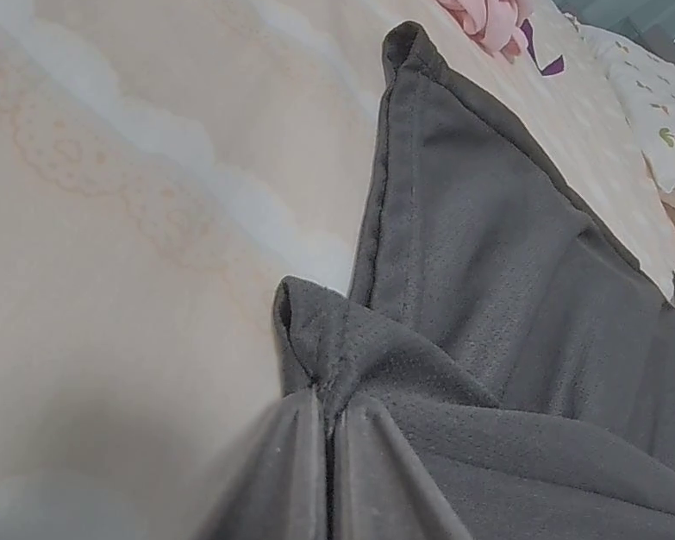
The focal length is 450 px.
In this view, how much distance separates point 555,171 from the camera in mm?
237

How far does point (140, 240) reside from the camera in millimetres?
85

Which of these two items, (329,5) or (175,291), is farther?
(329,5)

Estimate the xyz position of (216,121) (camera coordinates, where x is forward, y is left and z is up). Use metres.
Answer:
(0.108, 0.031, 0.037)

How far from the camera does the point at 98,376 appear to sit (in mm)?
72

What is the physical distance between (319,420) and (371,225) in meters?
0.06

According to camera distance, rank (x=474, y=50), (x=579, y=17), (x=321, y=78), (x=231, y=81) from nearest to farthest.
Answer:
(x=231, y=81)
(x=321, y=78)
(x=474, y=50)
(x=579, y=17)

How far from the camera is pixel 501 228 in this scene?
0.17 metres

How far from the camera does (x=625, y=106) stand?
28.76 inches

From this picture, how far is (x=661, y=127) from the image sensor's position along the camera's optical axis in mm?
663

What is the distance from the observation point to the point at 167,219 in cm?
9.1

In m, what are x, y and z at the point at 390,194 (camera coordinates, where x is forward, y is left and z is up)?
(0.139, -0.017, 0.023)

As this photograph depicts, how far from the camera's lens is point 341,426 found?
84mm

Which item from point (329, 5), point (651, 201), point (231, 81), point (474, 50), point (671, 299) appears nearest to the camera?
point (231, 81)

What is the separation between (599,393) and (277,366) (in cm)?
14.2

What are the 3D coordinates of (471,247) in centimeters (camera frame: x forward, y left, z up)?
(15.3, -4.7, 0.7)

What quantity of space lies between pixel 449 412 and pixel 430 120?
0.12 meters

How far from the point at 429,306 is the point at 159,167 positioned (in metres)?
0.08

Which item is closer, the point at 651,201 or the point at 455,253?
the point at 455,253

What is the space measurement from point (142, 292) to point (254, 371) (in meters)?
0.03

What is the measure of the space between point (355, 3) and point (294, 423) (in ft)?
0.60

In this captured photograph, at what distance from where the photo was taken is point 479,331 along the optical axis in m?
0.14
